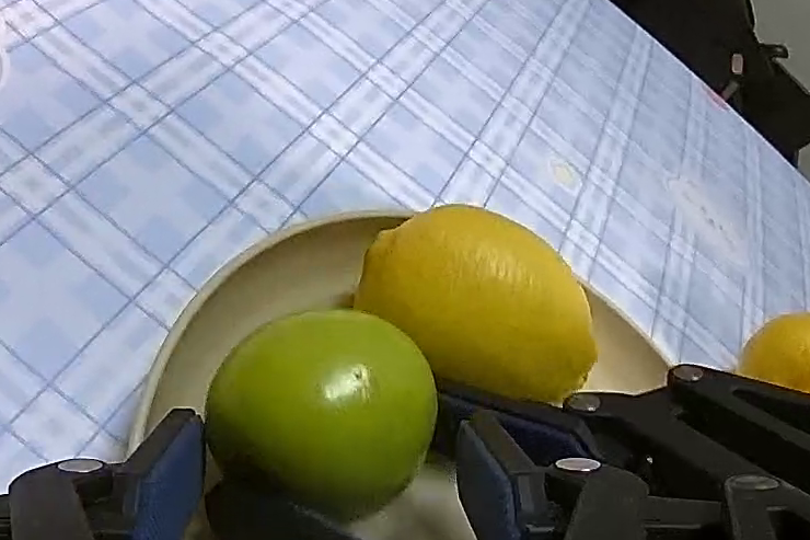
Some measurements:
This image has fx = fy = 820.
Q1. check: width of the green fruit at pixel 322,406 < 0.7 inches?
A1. No.

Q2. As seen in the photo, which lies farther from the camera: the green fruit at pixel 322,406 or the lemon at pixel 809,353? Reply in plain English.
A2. The lemon is further away.

